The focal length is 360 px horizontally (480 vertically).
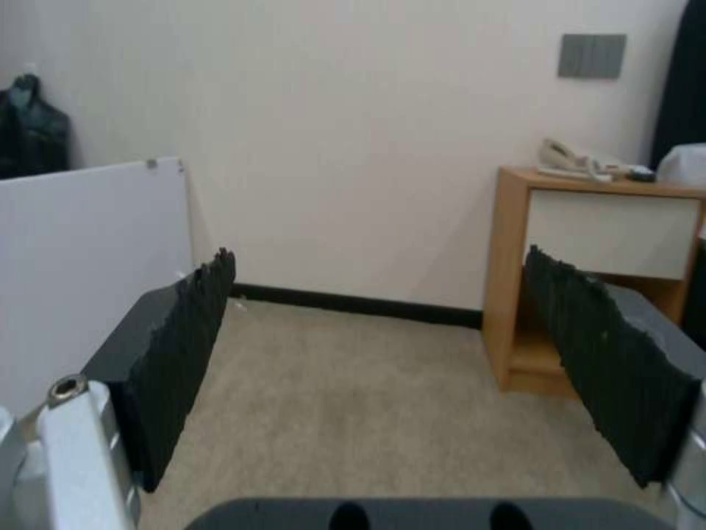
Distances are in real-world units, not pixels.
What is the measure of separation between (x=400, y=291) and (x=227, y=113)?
2.441ft

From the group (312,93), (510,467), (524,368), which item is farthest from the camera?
(312,93)

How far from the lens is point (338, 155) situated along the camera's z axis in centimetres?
118.2

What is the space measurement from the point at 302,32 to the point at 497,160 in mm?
676

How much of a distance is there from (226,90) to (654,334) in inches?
51.00

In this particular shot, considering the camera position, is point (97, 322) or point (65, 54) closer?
point (97, 322)

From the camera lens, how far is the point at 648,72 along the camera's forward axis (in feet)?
3.295

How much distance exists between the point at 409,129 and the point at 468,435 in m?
0.693

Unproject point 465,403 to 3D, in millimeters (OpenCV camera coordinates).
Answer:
(281, 270, 900)

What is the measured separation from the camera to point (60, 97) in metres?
1.312

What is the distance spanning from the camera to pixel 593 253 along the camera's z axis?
830 mm

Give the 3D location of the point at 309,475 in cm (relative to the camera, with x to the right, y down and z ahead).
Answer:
(-8.6, 31.9, 70.4)

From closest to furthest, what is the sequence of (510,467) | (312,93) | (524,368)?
1. (510,467)
2. (524,368)
3. (312,93)

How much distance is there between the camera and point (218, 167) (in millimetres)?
1260

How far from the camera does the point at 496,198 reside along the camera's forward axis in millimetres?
1103

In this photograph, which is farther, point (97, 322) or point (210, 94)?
point (210, 94)

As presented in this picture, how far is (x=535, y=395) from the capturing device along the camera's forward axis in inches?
36.81

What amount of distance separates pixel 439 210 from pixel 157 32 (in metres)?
1.036

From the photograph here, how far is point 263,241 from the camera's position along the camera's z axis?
4.237ft

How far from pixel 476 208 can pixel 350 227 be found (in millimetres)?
413

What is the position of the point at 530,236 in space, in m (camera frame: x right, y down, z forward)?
(0.420, -0.043, 0.847)

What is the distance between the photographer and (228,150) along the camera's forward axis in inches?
48.82

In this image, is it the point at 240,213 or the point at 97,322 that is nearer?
the point at 97,322
